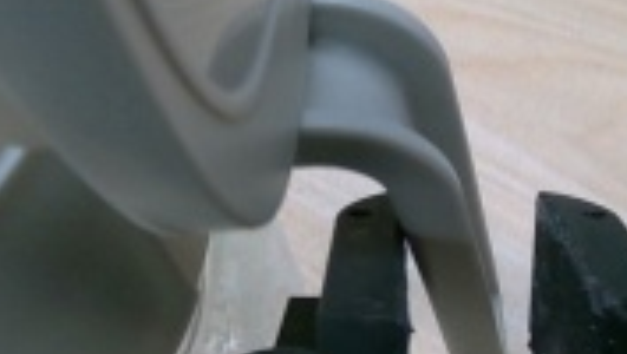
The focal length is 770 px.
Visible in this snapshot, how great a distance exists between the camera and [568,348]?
8.4 centimetres

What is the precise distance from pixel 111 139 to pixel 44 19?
0.010 m

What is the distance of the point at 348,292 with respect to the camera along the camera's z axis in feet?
0.257

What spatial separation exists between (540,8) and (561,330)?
148 millimetres

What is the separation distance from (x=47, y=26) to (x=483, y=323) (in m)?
0.079

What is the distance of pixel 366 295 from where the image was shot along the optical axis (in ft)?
0.256

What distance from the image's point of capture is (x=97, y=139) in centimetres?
5.5

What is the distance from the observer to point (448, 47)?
212 mm

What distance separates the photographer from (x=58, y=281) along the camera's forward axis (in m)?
0.074

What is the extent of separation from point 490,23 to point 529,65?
0.82 inches

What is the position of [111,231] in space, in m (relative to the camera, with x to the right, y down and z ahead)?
(-0.019, 0.005, 0.075)

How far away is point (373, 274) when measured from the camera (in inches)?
3.27

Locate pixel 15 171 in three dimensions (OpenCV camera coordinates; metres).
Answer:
(-0.024, 0.000, 0.066)

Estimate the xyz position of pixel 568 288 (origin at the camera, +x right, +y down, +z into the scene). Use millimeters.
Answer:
(29, 13, 84)

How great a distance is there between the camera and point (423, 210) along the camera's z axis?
9.3cm

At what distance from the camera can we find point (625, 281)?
0.077 m

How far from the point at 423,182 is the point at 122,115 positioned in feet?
0.149
